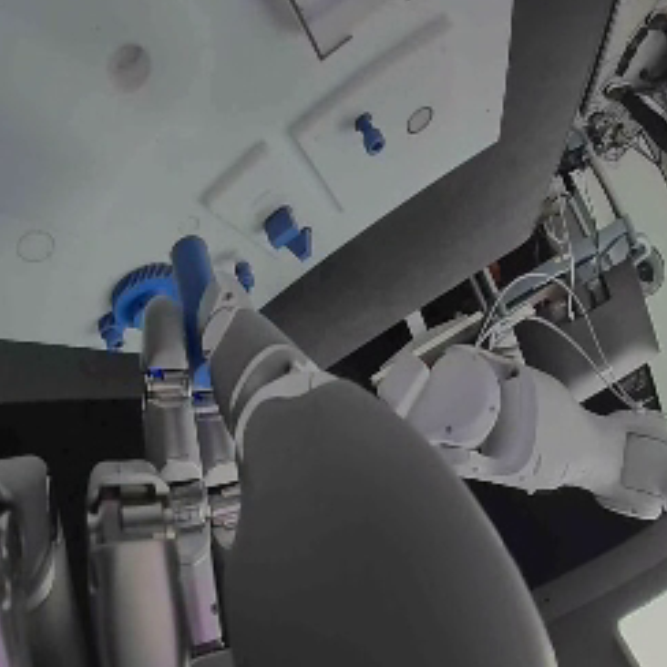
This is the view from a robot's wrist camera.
distance from camera to the spot at pixel (266, 187) = 24.4 cm
distance from the spot at pixel (151, 148) to the spot at pixel (266, 187) = 8.8 cm
the spot at pixel (50, 381) range from camera = 28.0 cm
sensor-to-spot at pixel (507, 47) distance = 23.8 cm
